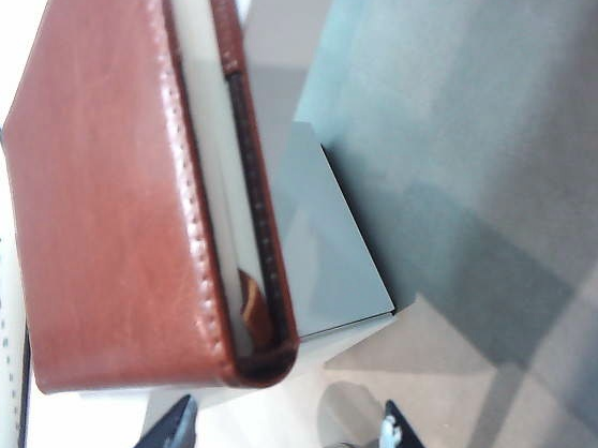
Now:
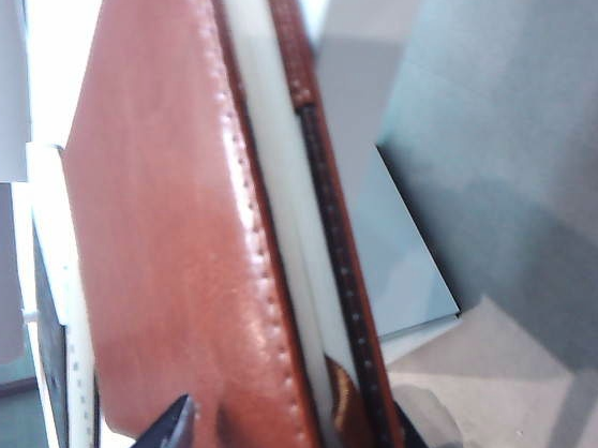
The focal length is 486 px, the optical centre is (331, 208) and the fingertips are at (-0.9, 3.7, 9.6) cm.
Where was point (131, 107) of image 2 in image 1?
[79, 71]
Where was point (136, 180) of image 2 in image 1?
[81, 138]
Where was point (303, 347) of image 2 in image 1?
[220, 259]
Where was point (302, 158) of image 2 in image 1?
[229, 115]
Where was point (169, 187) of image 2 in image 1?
[112, 140]
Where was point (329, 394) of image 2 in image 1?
[239, 295]
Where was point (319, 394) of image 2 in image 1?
[231, 294]
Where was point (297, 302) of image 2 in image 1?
[217, 225]
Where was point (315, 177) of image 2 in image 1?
[239, 132]
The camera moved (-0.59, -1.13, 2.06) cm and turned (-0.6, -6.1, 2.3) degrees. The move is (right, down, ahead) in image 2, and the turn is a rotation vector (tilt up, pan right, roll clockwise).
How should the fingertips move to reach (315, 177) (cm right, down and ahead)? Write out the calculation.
Match in image 1: (239, 132)
Lens distortion: small
Without the rotation = (239, 132) rotated by (0.6, 6.1, -2.3) degrees = (289, 131)
Disparity in y = 131 - 177 = -46 px
Pixels from centre = 131 - 208 = -77 px
Depth = (focal length * move down - pixels from centre * move ahead) / disparity = (486 * (-1.13) - (-77) * 2.06) / (-46) = (-549.18 - (-158.62)) / (-46) = -390.56 / (-46) = 8.5 cm
Right of the camera = (x - centre x) * depth / focal length = (315 - 331) * 8.5 / 486 = -0.3 cm
Down from the camera = (y - centre y) * depth / focal length = (177 - 208) * 8.5 / 486 = -0.5 cm
From the fingertips = (right, down, depth) - fingertips = (-0.3, -0.5, 8.5) - (-0.9, 3.7, 9.6) = (0.6, -4.2, -1.1) cm
Would the fingertips close on that exact spot? no
